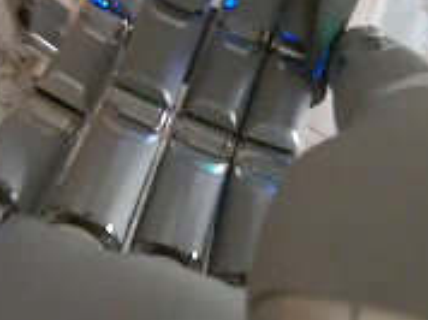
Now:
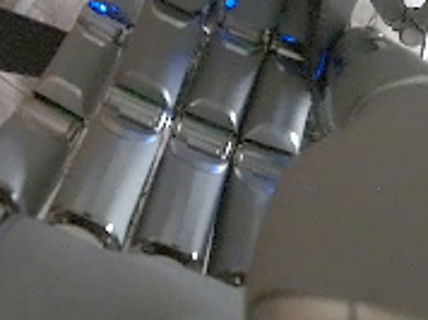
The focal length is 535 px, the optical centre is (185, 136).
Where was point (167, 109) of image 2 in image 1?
moved
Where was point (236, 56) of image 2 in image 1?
moved
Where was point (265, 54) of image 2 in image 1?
moved
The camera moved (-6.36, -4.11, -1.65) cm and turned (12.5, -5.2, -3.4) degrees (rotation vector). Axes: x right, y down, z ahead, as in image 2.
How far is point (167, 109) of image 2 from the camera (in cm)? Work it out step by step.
In image 1: it moved, so can't triangulate
Depth by eye ≈ 11.3 cm
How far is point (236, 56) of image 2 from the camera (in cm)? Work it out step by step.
In image 1: it moved, so can't triangulate
Depth by eye ≈ 11.8 cm
